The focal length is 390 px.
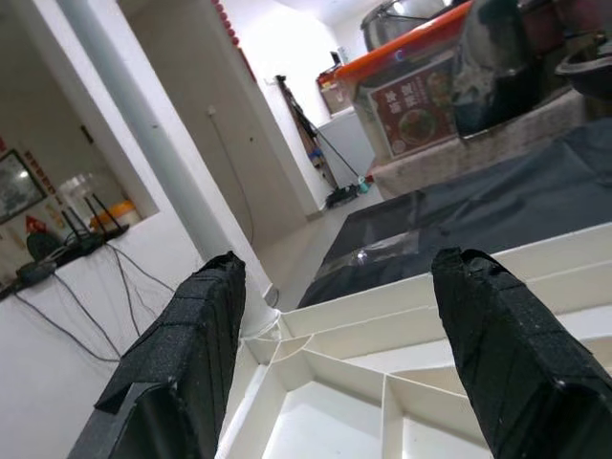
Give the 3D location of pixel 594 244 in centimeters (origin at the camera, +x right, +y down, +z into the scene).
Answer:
(20.3, 1.3, 27.2)

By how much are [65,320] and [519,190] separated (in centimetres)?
132.0

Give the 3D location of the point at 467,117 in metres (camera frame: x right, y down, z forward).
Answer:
(0.390, -0.267, 0.943)

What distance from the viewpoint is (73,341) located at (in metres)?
1.213

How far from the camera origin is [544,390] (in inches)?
2.37

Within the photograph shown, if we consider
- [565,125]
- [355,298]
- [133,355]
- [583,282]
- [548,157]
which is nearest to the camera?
[133,355]

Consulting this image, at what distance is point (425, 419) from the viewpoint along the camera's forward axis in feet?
0.787

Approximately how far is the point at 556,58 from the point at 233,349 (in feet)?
3.552

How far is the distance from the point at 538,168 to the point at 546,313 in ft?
1.838

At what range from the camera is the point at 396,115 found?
1021 millimetres

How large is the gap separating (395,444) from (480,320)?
18.7 cm

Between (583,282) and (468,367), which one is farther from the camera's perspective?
(583,282)

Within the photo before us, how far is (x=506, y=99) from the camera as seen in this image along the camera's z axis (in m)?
0.914

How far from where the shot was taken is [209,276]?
89 mm

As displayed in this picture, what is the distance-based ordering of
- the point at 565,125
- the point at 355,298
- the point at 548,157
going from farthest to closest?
the point at 565,125, the point at 548,157, the point at 355,298

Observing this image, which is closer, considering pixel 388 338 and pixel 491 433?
pixel 491 433

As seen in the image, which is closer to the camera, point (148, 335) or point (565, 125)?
point (148, 335)

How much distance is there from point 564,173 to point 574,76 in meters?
0.327

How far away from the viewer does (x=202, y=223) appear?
39.0 cm

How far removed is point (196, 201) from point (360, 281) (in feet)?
0.727

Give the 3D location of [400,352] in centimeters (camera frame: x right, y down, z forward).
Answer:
(7.4, 10.3, 31.1)

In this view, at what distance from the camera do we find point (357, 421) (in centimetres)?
27.0

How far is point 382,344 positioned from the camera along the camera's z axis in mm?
323
